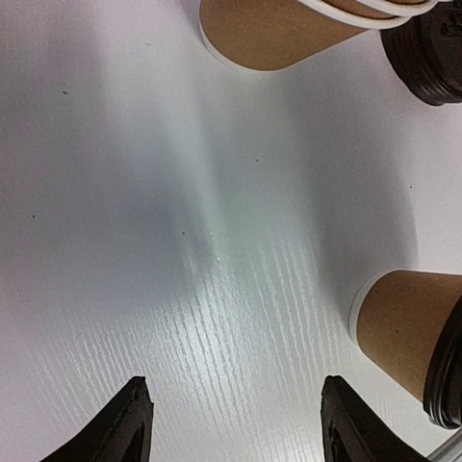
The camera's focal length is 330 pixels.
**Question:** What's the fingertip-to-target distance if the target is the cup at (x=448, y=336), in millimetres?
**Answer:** 97 millimetres.

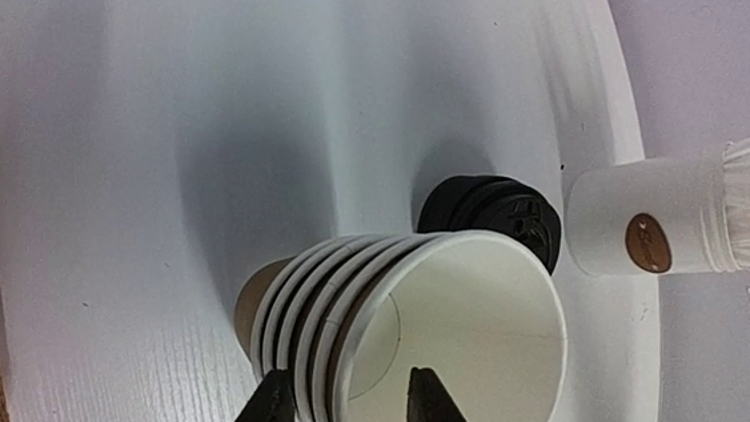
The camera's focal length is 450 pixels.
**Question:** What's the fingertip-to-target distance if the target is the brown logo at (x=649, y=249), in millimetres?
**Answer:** 319 millimetres.

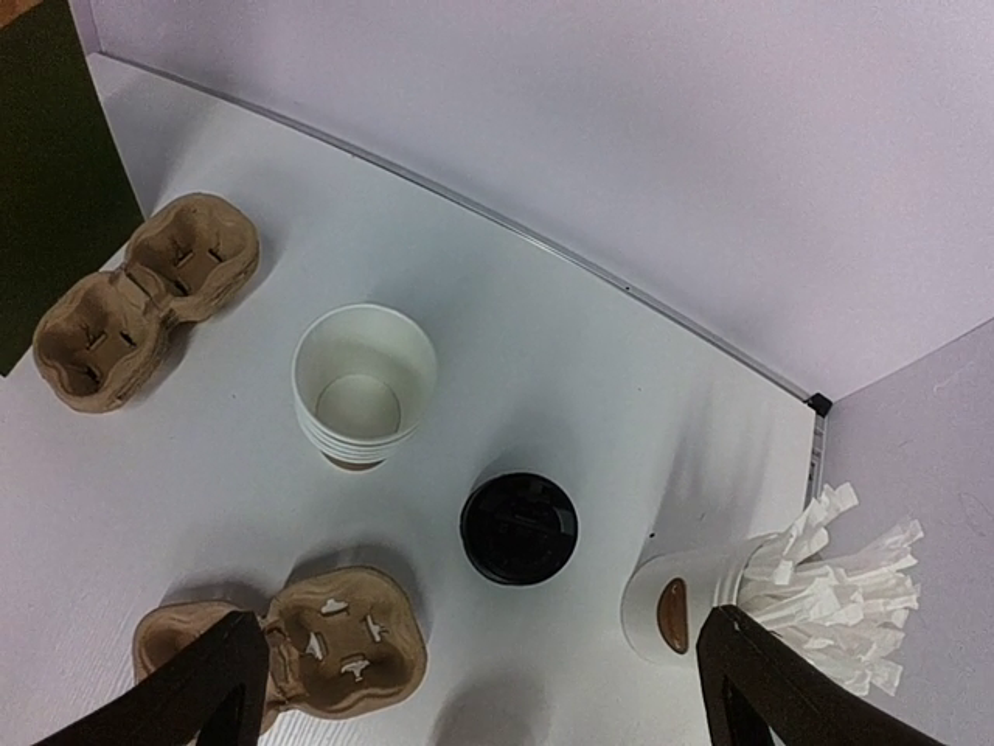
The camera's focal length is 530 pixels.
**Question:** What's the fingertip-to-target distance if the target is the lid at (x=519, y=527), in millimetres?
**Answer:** 311 millimetres.

